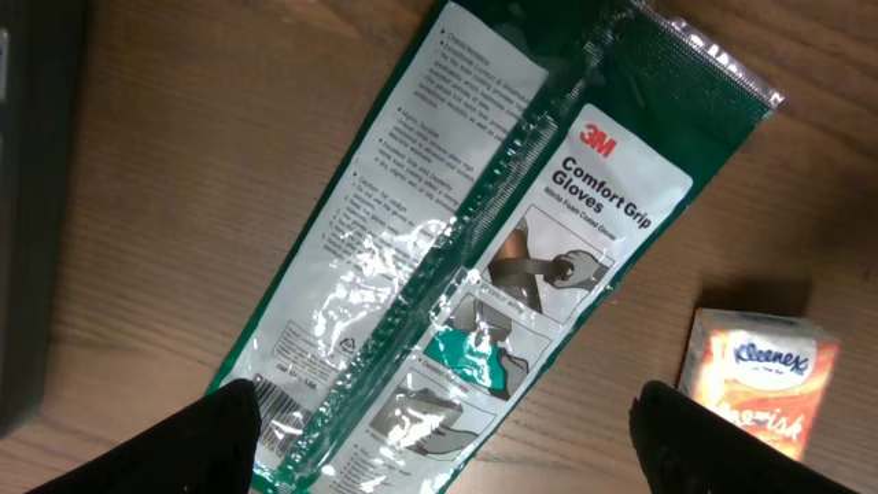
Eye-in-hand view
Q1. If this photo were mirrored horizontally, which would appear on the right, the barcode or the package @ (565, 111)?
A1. the barcode

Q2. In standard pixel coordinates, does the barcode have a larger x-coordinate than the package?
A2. no

